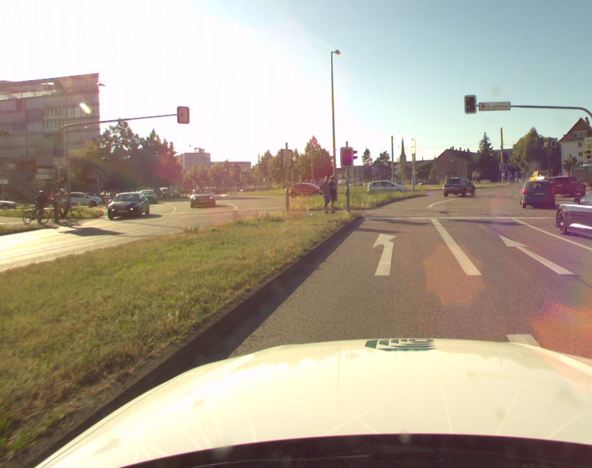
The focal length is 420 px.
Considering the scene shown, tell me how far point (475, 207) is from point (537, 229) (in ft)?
32.2

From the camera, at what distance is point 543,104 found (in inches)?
775

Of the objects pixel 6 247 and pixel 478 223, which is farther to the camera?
pixel 6 247

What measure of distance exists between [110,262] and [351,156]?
13.6 meters

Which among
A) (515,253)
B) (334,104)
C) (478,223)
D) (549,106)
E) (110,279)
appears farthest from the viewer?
(334,104)

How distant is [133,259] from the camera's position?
872 centimetres

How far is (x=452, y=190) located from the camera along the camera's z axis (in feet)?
105

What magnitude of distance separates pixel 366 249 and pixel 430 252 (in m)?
1.45

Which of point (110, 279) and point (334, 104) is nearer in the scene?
point (110, 279)

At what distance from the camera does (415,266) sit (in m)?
7.26

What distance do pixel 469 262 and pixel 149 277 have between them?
521cm

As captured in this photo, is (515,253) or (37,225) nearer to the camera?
(515,253)

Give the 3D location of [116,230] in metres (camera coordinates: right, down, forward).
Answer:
(-6.70, -0.27, 18.81)

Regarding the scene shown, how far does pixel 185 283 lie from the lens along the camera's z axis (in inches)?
239

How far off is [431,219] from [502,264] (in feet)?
28.4

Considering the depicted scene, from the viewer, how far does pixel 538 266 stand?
6.66 meters

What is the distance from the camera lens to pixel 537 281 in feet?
18.8

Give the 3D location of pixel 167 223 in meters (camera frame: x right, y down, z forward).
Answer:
(-5.35, -0.57, 20.62)

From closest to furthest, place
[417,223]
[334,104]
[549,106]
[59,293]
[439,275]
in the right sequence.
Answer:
[59,293], [439,275], [417,223], [549,106], [334,104]

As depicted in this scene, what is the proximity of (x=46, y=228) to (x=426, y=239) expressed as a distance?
2027cm

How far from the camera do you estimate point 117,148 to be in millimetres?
73491

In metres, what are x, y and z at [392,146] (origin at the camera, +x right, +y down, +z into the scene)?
(16.18, -14.27, 67.02)

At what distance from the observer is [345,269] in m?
7.42
